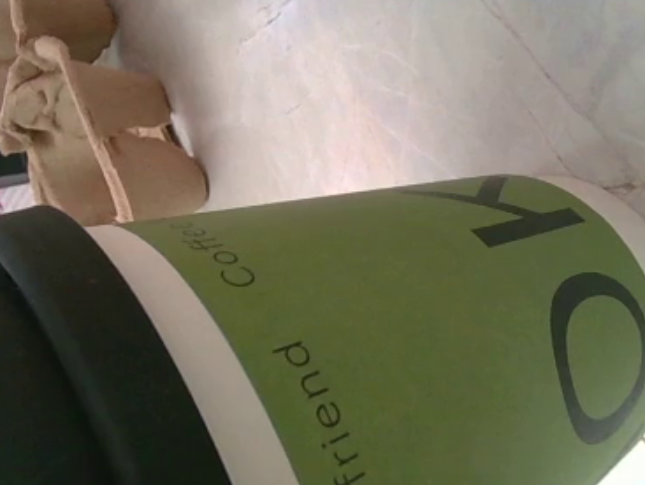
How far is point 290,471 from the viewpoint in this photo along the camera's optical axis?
0.232 ft

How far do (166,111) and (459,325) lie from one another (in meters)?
0.226

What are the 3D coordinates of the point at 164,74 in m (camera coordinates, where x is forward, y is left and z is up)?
(0.293, 0.065, 0.068)

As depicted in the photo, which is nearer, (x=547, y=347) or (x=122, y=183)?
(x=547, y=347)

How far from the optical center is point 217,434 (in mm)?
69

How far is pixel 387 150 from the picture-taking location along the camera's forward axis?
0.190m

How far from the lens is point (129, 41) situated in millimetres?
312

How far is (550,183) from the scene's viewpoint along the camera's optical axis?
0.136m

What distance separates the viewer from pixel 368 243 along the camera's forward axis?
0.097 metres

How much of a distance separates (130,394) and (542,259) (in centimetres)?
6.8

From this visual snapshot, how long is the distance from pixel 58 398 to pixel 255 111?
181mm

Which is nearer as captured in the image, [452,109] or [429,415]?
[429,415]

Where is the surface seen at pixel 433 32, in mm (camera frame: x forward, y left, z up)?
(167, -26, 49)

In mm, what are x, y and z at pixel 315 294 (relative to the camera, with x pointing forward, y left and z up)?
(85, 1, -6)

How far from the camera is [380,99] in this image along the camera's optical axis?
0.614 feet

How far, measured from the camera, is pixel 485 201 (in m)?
0.118

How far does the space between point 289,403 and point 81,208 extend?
0.903 ft

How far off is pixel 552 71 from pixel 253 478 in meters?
0.109

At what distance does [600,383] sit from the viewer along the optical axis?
0.346 feet

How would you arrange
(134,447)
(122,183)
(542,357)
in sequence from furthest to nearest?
(122,183) > (542,357) > (134,447)

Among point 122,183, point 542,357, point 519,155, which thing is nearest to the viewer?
point 542,357
